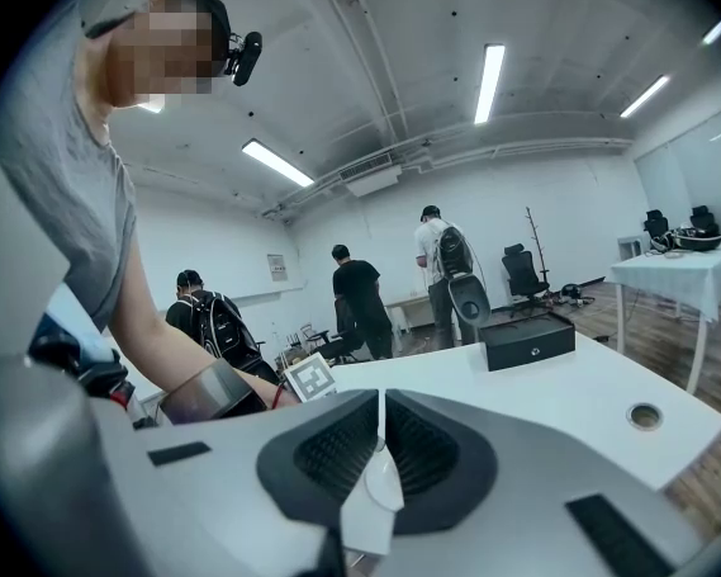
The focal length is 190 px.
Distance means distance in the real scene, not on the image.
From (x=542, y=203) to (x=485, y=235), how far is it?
1285 millimetres

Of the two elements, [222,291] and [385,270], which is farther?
[385,270]

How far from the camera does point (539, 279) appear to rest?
2.481m

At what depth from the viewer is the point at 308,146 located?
2.412 m

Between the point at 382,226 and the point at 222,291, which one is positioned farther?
the point at 382,226

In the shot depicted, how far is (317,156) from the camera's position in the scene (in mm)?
2667

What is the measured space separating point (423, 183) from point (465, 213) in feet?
2.991

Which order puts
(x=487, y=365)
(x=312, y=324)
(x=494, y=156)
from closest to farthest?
(x=487, y=365)
(x=494, y=156)
(x=312, y=324)

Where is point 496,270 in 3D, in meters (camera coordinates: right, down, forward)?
(2.278, -0.316, 2.775)

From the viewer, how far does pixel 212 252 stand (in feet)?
7.810

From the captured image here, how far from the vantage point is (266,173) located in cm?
265.4

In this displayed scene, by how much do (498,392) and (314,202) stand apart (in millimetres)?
4072

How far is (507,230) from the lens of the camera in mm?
2643

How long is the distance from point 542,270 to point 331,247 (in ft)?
12.246

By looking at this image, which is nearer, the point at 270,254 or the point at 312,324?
the point at 270,254

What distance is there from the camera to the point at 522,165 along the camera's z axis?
2.394 m

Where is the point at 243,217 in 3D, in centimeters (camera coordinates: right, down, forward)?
(-201.3, -121.7, 296.8)

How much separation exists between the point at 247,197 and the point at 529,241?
4689 millimetres

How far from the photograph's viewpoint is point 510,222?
2612mm

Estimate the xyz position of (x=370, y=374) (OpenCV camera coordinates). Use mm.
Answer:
(31, 291, 610)

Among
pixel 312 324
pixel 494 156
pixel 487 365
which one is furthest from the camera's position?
pixel 312 324

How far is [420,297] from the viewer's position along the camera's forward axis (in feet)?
8.773

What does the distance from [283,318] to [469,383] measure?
338.6 cm
